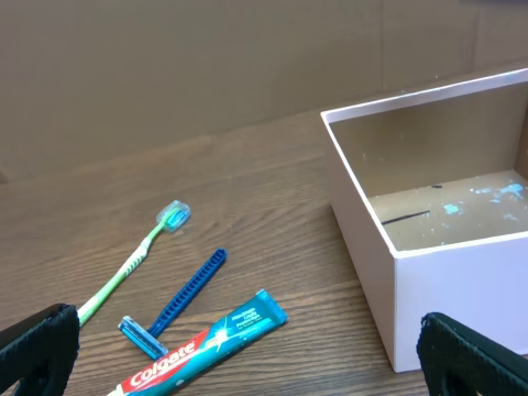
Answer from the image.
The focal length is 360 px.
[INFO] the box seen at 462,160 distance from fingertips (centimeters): 33.6
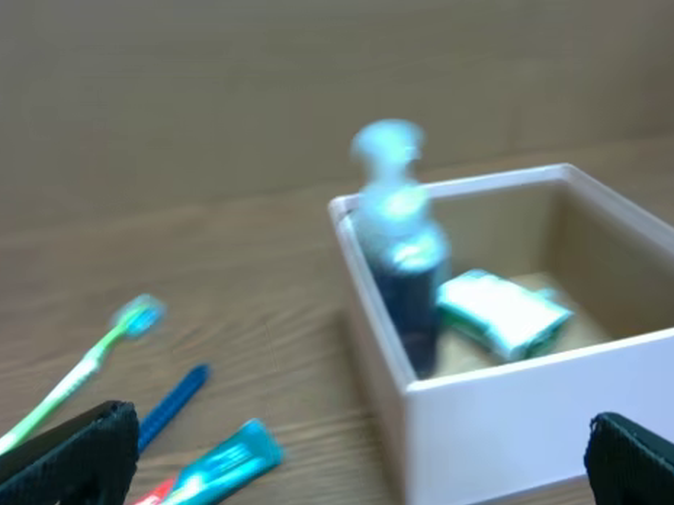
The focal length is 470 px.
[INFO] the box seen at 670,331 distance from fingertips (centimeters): 18.3
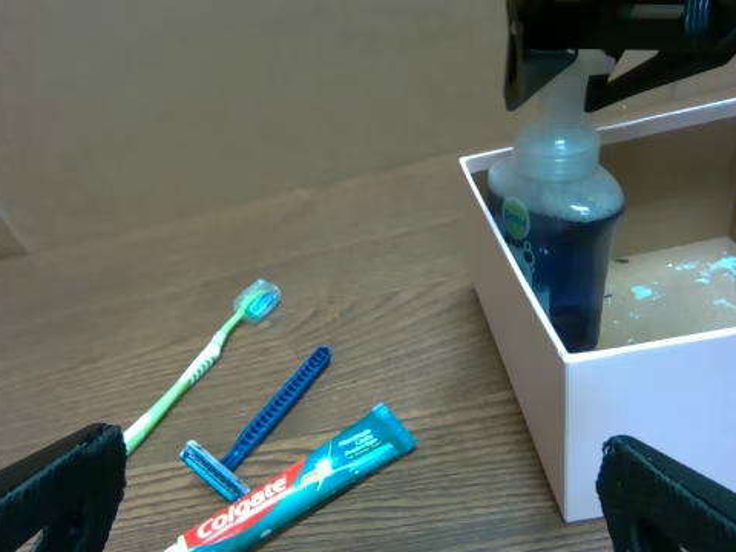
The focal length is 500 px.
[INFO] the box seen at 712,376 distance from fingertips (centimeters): 14.8
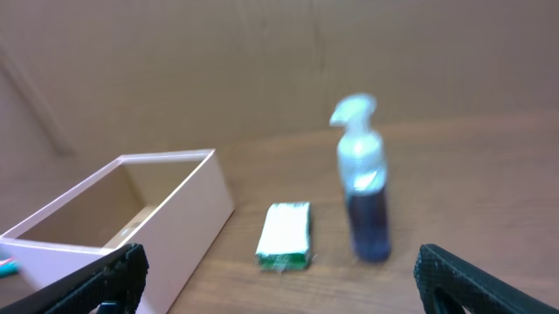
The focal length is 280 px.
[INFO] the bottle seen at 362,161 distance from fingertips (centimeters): 17.3
